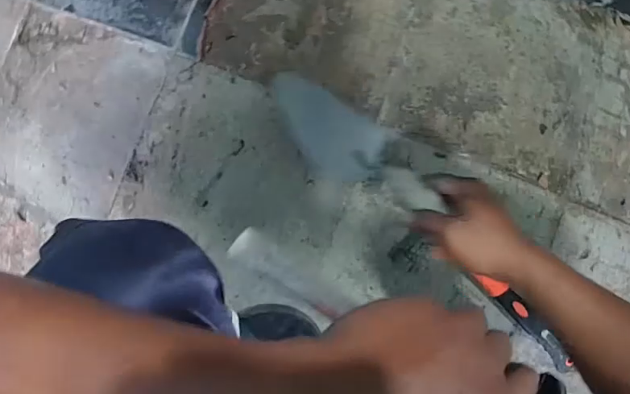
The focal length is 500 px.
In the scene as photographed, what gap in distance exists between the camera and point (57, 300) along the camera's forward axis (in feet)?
0.670

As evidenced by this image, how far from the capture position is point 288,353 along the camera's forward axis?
0.645 feet

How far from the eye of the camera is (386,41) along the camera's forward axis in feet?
2.183

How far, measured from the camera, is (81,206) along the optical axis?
700 millimetres

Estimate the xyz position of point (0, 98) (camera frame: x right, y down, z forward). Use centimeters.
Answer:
(-53.1, -15.5, 71.4)

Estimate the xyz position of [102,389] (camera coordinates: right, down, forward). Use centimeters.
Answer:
(-8.0, 8.4, 18.2)

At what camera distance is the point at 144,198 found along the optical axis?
27.16 inches

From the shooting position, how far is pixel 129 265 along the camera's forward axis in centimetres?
29.4

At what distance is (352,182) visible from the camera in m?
0.667

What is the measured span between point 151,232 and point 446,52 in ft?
1.619

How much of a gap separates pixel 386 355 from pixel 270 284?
7.3cm

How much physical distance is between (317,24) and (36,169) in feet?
1.620

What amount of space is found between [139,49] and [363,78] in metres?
0.337

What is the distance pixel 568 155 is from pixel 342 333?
57.3cm

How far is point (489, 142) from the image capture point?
0.660m

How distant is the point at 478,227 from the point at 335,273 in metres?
0.255

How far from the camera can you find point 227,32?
0.679 m

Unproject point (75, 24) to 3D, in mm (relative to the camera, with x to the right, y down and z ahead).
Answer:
(-384, -275, 703)
